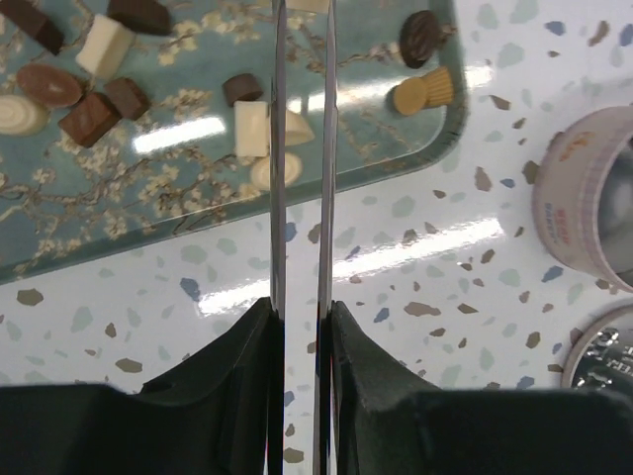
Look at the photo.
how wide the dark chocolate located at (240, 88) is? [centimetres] 2.3 centimetres
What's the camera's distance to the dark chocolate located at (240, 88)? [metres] 0.251 metres
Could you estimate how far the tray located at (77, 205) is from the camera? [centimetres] 27.7 centimetres
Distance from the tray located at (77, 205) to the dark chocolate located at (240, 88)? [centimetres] 14.7 centimetres
